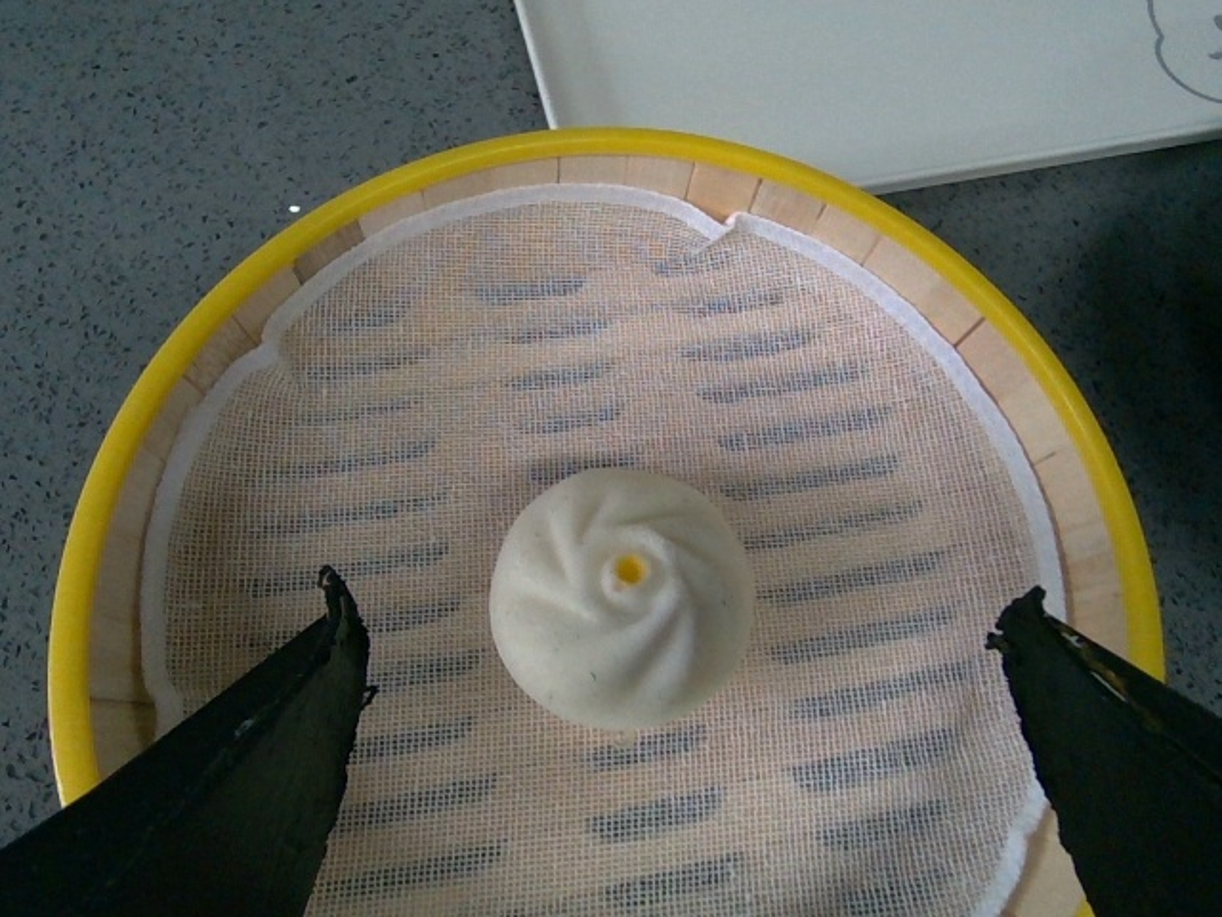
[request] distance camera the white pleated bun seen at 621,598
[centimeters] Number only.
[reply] 14.4
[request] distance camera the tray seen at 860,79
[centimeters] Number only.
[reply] 28.4
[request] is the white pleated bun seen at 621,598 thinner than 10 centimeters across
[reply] yes
